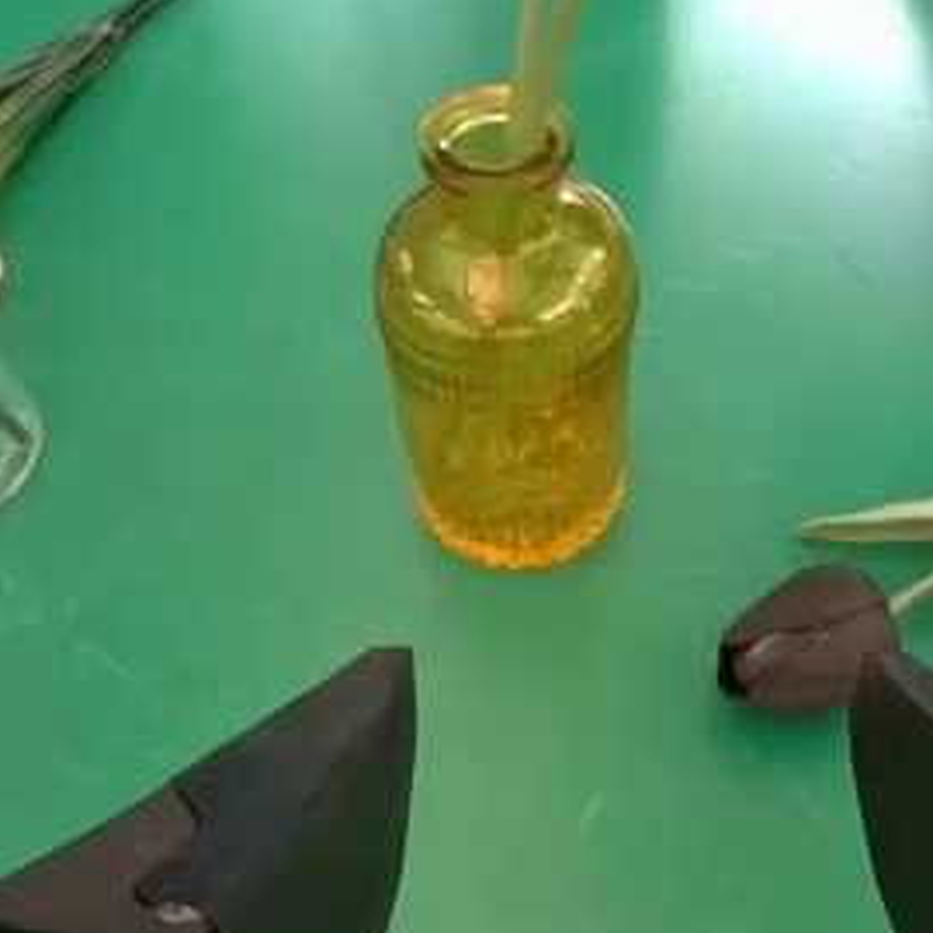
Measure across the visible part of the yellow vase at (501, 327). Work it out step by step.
Real size ≈ 5.8 cm
Endpoints: (379, 327), (632, 327)
Apparent size = 632 − 379 = 253 px
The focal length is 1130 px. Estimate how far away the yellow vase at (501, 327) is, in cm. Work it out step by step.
Distance from the camera = focal length × real size / apparent size = 1130 × 5.8 / 253 = 25.9 cm
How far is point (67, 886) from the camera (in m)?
0.063
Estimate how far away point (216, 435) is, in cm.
35.5
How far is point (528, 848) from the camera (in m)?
0.274
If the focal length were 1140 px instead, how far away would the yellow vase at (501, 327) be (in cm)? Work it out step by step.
Distance from the camera = focal length × real size / apparent size = 1140 × 5.8 / 253 = 26.1 cm
